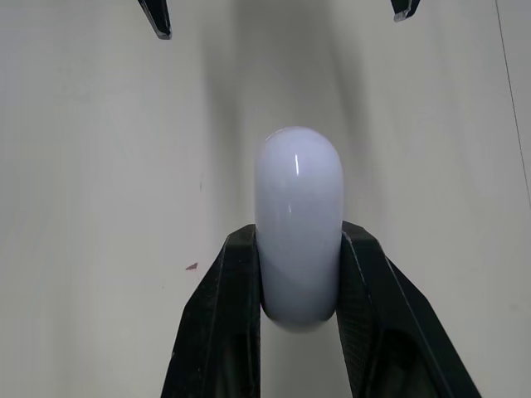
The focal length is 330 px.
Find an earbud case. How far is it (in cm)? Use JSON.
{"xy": [299, 215], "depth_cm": 7.1}
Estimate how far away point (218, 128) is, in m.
0.193
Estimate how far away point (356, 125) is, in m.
0.204
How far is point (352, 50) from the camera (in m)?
0.214
